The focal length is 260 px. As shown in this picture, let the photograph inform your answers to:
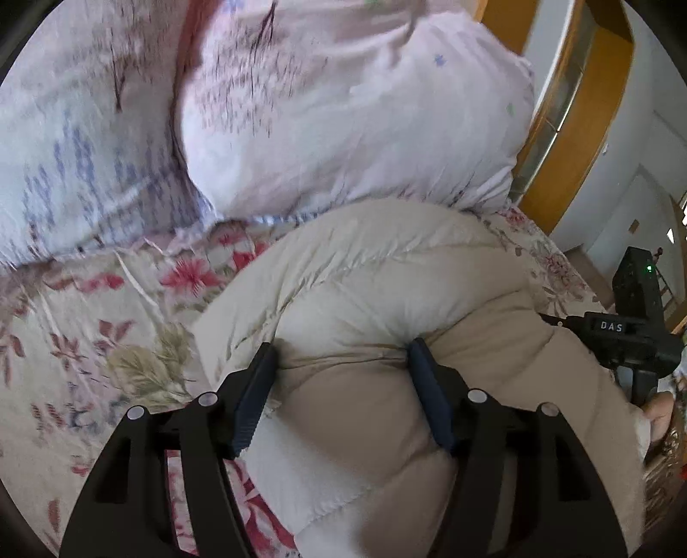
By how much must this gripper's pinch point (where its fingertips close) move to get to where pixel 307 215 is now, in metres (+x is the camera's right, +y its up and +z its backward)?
(-0.033, 0.097, -0.120)

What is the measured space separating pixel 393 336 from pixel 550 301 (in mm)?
370

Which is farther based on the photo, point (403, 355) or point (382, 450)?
point (403, 355)

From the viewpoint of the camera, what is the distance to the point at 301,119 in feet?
0.64

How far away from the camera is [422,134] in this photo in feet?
0.79

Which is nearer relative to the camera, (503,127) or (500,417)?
(500,417)

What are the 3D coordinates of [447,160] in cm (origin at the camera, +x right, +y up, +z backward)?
(12.4, 14.0, -27.3)

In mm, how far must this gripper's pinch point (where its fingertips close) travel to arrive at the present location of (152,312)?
150

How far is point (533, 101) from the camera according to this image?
0.987 feet

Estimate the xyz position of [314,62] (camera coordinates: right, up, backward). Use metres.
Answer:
(-0.024, 0.191, -0.174)

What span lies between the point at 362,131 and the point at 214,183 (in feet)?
0.47

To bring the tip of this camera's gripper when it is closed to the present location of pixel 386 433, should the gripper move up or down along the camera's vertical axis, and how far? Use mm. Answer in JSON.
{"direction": "down", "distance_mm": 19}

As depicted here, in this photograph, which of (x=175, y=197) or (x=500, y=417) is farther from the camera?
(x=175, y=197)

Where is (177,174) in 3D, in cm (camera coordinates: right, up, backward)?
(-15.6, 10.0, -20.4)

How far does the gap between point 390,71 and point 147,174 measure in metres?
0.25

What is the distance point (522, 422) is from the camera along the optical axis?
61 millimetres

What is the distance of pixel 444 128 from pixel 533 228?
1.275ft

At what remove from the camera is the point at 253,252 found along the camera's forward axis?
233 millimetres

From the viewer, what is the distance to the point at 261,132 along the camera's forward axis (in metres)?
0.19

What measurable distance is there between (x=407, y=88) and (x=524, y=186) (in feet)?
4.70

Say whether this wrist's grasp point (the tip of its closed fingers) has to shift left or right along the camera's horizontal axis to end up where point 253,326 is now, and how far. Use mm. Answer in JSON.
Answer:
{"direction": "left", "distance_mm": 42}

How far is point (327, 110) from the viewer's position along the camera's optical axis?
0.20m

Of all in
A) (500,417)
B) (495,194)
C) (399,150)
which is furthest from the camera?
(495,194)

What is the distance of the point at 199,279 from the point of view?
200mm

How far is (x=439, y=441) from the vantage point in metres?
0.07

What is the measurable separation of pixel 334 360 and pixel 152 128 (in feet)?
0.77

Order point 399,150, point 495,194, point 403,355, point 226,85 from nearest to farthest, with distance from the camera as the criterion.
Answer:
point 403,355 → point 226,85 → point 399,150 → point 495,194
